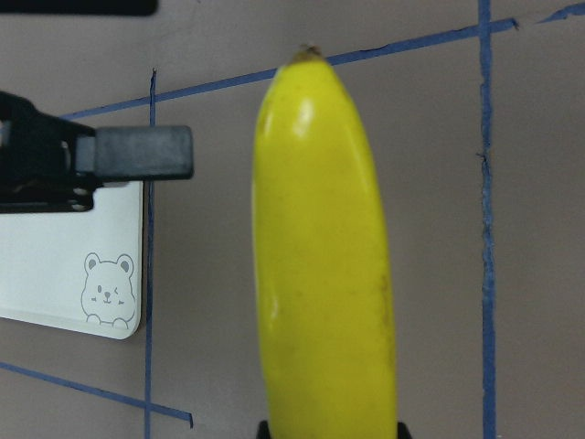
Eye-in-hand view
camera to the point at [570, 417] distance pls
Answer:
~32.7 centimetres
Determine whether the point at [303, 159] or the point at [149, 205] is closer to the camera.
Answer:
the point at [303, 159]
Estimate the distance between the camera and the point at [167, 322].
Answer:
~53.1 centimetres
At what distance from the camera does the point at [211, 143] appear?
Answer:
~50.9 centimetres
At what distance from the camera does the point at [270, 411] appear?
Answer:
~12.6 centimetres
How far would I have to move to get from the point at [149, 205] to the point at [211, 143] in a straight line?
Answer:
~12.5 centimetres
